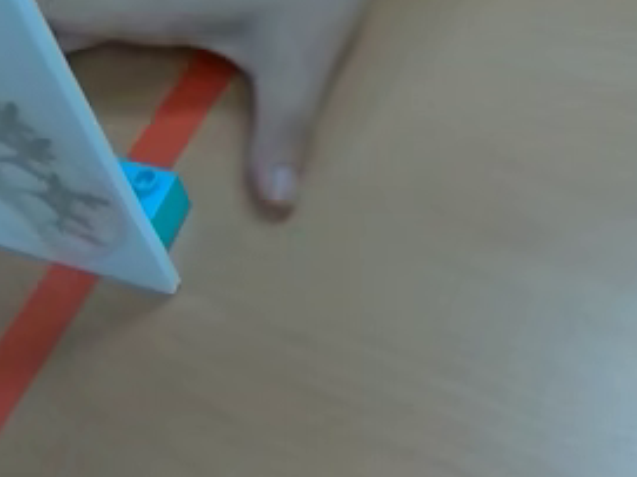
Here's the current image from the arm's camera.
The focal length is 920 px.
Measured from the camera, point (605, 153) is 33.8 cm away.
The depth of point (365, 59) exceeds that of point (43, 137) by 11.3 cm.
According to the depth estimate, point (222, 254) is 34.3 cm from the camera.
